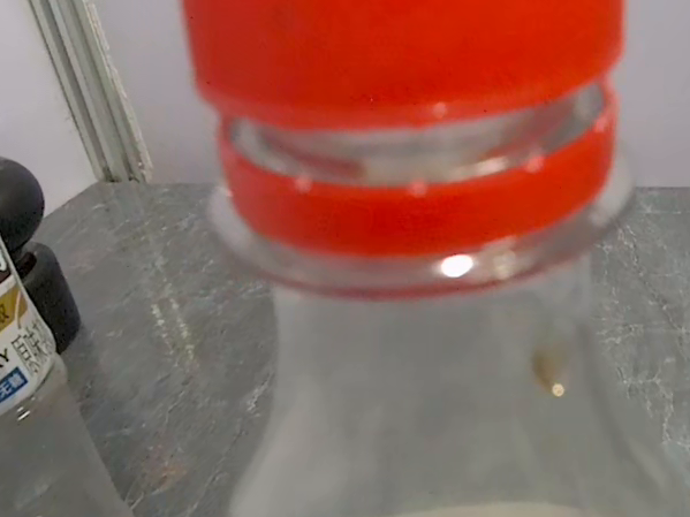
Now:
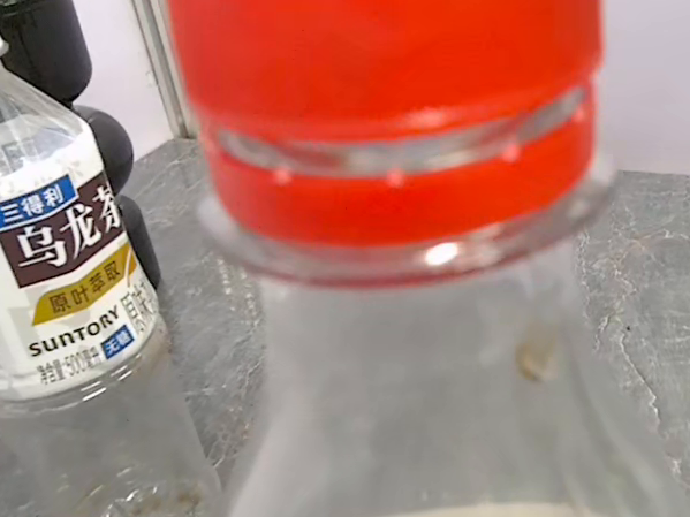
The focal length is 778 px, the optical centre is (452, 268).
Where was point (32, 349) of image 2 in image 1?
out of view
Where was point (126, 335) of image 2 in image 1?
[18, 377]
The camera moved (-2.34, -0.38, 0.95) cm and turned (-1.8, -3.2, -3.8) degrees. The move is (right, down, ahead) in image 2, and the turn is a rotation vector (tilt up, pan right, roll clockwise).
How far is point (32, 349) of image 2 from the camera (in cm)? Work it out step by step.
Match in image 1: out of view, so can't triangulate
Depth ~ 24.2 cm
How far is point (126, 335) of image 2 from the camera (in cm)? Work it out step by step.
Match in image 1: (18, 377)
Lens distortion: small, but non-square pixels can throw off triangulation
Depth ~ 26.2 cm
